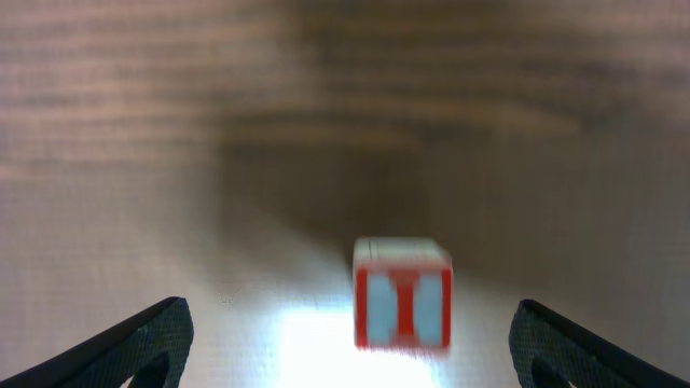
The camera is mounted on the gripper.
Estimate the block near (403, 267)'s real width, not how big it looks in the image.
Approx. 2.9 cm

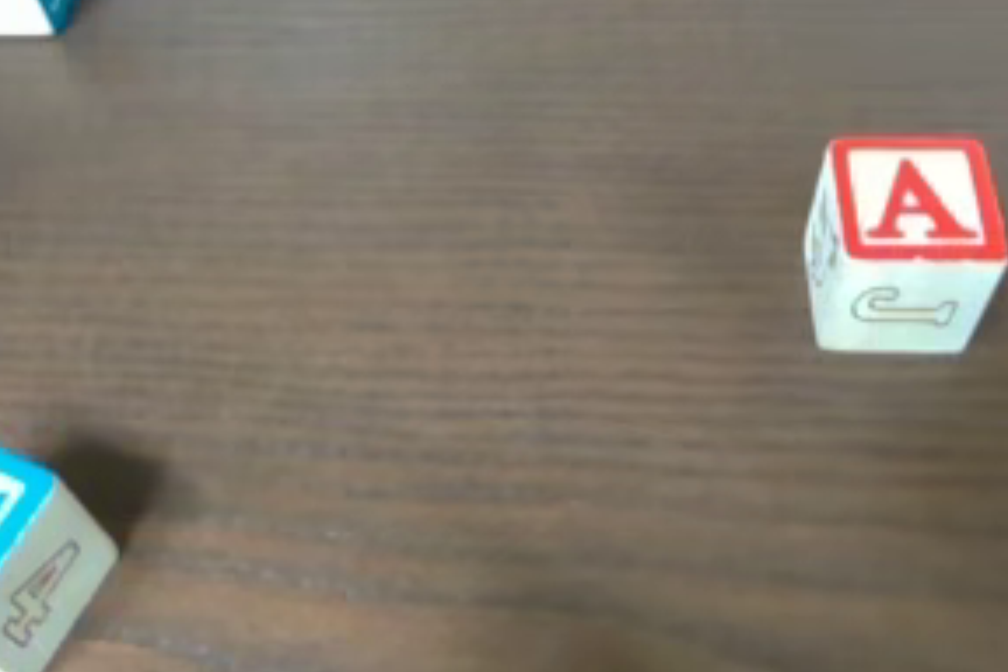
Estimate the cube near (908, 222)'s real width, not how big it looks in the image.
Approx. 3.7 cm

